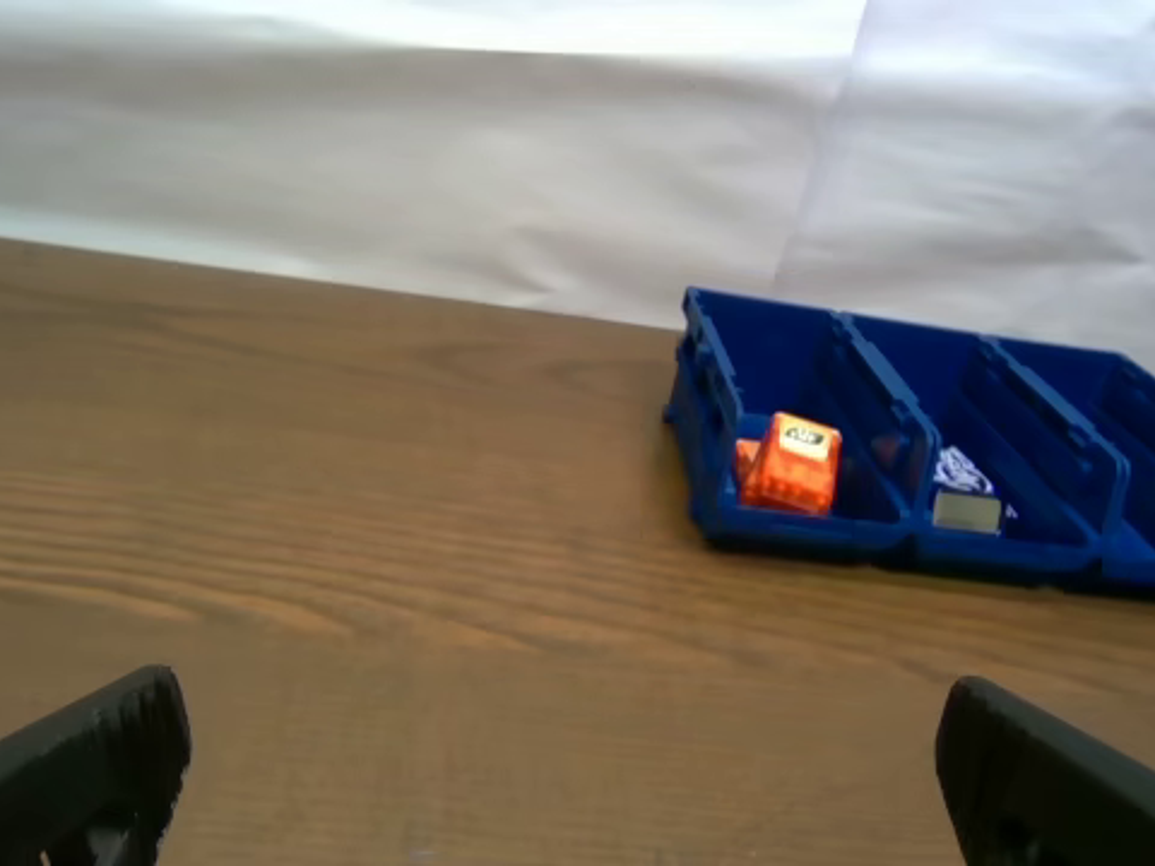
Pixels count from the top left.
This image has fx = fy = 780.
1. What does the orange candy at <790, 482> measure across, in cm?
4.0 cm.
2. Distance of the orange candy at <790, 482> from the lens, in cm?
38.5 cm.
